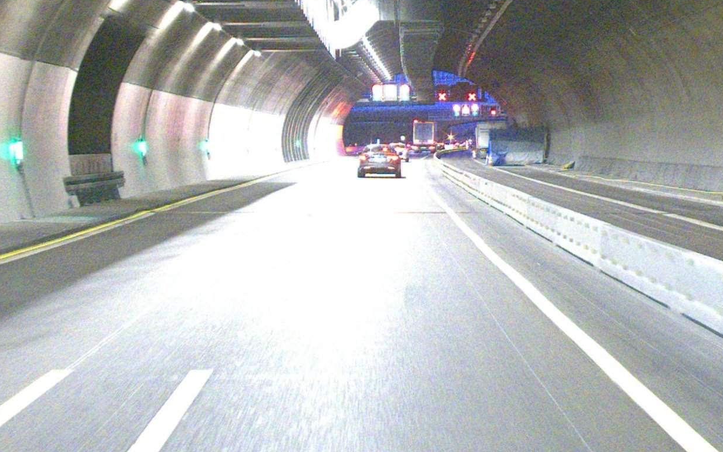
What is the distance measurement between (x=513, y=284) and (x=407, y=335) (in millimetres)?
5631

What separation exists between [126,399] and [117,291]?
840 centimetres

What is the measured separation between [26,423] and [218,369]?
260 centimetres

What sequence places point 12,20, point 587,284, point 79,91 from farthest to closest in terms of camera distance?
point 79,91 > point 12,20 > point 587,284

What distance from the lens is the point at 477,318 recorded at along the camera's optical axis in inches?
682

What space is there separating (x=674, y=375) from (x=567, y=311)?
5.06m

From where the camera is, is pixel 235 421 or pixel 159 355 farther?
pixel 159 355

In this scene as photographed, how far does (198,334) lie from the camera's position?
15.9 meters

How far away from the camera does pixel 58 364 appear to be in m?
13.7

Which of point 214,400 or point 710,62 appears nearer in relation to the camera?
point 214,400

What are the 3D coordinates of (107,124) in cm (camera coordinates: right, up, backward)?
(-647, 255, -5122)

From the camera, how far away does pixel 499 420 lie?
10.9 metres

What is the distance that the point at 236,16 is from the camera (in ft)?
200

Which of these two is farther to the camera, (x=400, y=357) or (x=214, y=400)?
(x=400, y=357)

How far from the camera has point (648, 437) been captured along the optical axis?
1033 cm

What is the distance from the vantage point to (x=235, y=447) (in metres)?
9.93

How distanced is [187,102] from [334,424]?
5301 centimetres

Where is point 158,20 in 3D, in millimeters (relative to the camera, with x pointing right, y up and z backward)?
(-4908, 4948, -48758)

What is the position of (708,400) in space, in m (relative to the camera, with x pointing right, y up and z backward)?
(2.03, -1.02, -11.82)

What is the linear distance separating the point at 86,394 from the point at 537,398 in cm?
269

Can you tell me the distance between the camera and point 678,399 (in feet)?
38.9

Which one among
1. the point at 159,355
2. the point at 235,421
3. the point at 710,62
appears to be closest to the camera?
the point at 235,421

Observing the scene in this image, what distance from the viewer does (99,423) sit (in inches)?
428
